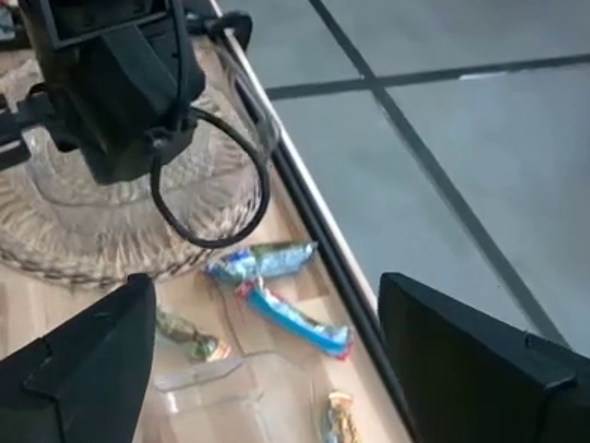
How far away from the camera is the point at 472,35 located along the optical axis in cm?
275.9

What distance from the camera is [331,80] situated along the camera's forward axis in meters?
2.191

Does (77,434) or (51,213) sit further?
(51,213)

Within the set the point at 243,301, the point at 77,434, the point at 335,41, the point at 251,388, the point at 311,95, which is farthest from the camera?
the point at 335,41

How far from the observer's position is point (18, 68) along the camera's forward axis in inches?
23.79

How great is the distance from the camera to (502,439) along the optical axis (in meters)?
0.072

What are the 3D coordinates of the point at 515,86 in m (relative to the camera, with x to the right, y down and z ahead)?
(1.087, -0.674, 2.579)

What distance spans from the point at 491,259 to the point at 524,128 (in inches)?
33.47

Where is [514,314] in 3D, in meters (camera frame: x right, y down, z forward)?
(0.725, 0.311, 1.746)

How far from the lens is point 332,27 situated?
2.434 m

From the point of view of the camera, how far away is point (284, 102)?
2007 mm

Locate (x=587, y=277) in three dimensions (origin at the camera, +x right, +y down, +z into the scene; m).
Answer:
(1.071, 0.204, 1.955)

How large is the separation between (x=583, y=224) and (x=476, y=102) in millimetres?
704

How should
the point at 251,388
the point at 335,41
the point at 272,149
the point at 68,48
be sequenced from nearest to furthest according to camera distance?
the point at 68,48, the point at 251,388, the point at 272,149, the point at 335,41

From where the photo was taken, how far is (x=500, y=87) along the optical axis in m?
2.534

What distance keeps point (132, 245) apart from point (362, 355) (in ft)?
0.891

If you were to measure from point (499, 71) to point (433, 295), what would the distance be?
2.822 m

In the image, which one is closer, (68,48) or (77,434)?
(77,434)

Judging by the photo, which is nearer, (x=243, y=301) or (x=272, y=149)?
(x=243, y=301)

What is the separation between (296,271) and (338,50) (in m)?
1.978

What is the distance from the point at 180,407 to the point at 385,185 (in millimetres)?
1559

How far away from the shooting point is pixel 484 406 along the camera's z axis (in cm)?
7.6

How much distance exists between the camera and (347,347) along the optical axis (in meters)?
0.511
